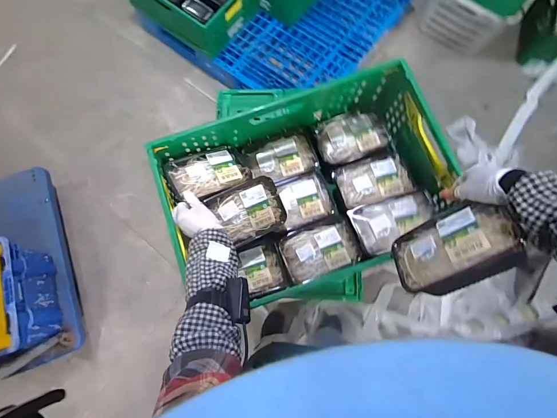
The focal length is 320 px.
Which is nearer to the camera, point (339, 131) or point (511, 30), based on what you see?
point (339, 131)

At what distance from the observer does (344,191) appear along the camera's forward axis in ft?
2.77

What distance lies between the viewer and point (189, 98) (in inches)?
72.84

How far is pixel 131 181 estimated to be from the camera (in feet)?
5.54

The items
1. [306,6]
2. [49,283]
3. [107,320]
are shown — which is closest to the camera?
[49,283]

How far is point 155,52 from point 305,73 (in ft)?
3.17

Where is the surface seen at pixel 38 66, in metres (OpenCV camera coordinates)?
(-1.580, -0.940, 1.955)

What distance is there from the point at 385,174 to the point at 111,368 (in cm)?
144.8

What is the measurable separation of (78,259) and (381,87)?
5.272 feet

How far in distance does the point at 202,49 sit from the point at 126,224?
1058mm

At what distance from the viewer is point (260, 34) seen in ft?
6.13

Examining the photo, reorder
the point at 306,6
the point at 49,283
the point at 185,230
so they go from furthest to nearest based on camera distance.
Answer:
the point at 306,6 → the point at 49,283 → the point at 185,230

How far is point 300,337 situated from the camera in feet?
5.14

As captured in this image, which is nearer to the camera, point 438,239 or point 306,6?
point 438,239

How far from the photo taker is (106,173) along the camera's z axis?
1.70 m

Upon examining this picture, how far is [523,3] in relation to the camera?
196.7 cm

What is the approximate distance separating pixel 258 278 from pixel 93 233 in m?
1.27

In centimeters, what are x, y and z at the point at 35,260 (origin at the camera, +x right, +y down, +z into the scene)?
(-105.8, 22.7, 129.2)

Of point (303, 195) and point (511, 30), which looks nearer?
point (303, 195)

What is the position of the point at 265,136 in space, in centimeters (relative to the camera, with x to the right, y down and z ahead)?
(-3.7, -19.5, 86.7)

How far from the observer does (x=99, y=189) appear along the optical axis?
5.492ft

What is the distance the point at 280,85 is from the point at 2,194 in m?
1.53

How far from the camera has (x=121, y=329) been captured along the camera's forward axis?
148.3 cm
